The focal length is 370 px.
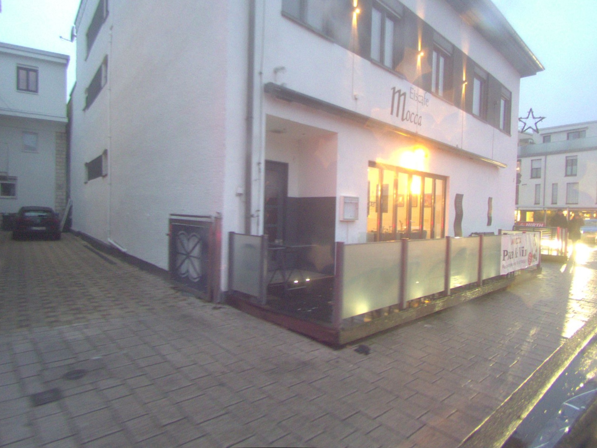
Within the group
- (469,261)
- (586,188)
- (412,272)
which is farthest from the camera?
(586,188)

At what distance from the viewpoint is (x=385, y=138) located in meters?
8.62

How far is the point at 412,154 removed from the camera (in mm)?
9557

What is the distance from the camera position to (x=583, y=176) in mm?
44694

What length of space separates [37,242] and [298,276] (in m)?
12.6

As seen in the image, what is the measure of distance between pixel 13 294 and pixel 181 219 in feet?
9.52

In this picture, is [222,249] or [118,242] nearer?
[222,249]

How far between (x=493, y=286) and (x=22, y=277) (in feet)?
30.3

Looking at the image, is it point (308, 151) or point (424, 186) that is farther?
point (424, 186)

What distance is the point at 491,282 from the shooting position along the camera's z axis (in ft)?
23.6

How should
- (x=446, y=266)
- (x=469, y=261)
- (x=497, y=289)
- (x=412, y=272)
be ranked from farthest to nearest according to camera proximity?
(x=497, y=289) → (x=469, y=261) → (x=446, y=266) → (x=412, y=272)

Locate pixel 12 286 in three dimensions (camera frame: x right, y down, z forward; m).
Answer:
(-5.02, 1.06, 6.25)

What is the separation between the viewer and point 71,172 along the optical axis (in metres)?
20.7

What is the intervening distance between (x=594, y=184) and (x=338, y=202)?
4894 cm

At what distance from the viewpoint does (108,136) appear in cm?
1192

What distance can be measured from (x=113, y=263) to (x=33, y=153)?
15.3 metres

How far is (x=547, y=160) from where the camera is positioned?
156 ft

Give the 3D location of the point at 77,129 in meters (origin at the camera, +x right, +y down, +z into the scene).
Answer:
(-11.45, -4.70, 18.51)

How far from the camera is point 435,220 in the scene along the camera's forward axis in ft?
39.3

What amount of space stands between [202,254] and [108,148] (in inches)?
323

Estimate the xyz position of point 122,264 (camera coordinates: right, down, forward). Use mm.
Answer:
(-4788, 1048, 9839)

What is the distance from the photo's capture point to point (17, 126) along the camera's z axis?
65.3 feet

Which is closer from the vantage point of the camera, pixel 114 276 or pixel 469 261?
pixel 469 261
